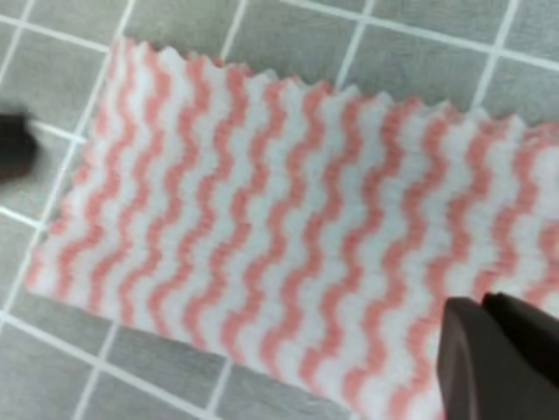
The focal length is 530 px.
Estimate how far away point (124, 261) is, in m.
0.20
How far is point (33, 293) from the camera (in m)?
0.21
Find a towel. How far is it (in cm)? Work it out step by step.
Location: (263, 227)
Edge pixels: (276, 378), (332, 91)
Apparent size = √((332 - 276)² + (378 - 91)²) = 292 px
Real size ≈ 10.1 cm
Distance = focal length × real size / apparent size = 530 × 10.1 / 292 = 18.3 cm
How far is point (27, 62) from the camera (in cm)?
22.2
